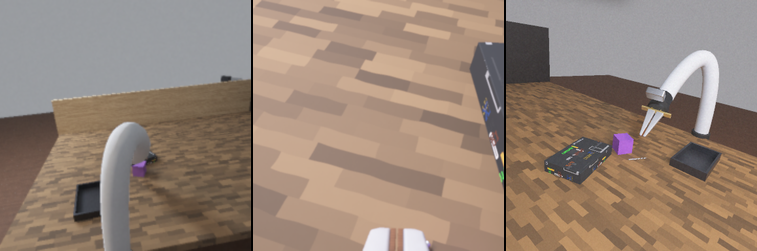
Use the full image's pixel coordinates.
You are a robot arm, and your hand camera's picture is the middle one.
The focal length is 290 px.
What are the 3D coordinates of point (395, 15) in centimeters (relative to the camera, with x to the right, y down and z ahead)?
(2.3, -14.4, 38.6)

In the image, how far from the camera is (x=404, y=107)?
28.7 centimetres

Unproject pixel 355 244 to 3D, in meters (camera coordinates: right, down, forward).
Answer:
(-0.016, 0.084, 0.207)

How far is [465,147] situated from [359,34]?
19.3 cm

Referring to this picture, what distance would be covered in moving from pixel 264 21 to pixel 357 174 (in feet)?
0.809

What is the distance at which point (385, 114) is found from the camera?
28.1cm

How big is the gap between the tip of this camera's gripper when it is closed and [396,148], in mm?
138

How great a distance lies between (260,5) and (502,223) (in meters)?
0.381

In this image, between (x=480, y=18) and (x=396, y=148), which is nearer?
(x=396, y=148)

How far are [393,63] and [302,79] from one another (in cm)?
9.9

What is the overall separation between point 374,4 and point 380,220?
11.78 inches

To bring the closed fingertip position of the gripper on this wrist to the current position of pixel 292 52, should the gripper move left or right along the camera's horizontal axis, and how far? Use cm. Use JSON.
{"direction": "left", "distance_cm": 10.4}

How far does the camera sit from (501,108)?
0.240 metres

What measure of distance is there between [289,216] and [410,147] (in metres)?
0.112

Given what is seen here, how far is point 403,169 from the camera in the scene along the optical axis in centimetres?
24.5

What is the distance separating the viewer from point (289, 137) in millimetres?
264

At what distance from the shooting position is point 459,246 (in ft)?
0.679

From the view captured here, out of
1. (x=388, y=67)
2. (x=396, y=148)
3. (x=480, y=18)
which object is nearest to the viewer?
(x=396, y=148)

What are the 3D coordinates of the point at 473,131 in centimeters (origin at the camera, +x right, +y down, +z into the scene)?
(8.9, 0.5, 27.1)

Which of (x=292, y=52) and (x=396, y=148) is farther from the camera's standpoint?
(x=292, y=52)

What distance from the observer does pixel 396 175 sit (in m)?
0.241

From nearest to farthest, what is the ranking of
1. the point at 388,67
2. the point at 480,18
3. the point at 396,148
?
the point at 396,148
the point at 388,67
the point at 480,18

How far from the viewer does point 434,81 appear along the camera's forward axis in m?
0.311

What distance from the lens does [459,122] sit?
0.908 feet

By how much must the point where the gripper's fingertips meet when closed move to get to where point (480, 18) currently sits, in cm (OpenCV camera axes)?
(12.9, -18.7, 26.6)
